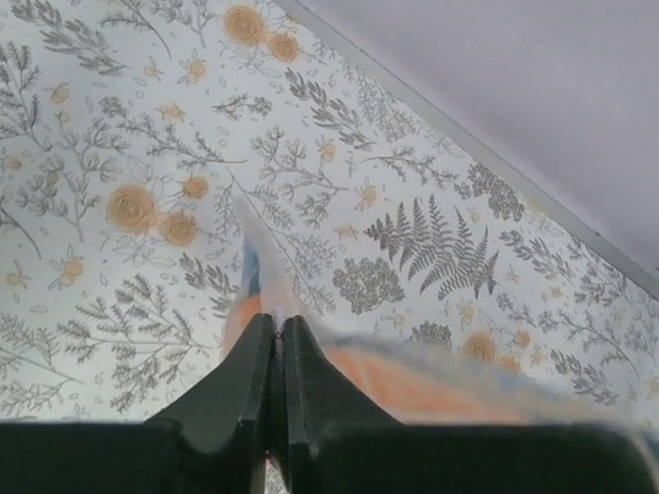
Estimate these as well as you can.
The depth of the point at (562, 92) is 474 mm.
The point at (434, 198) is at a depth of 548 mm.
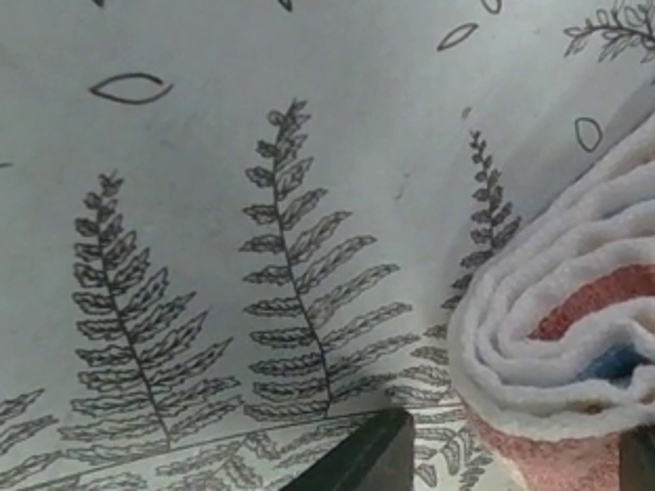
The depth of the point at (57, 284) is 97 mm.
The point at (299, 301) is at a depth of 118 mm.
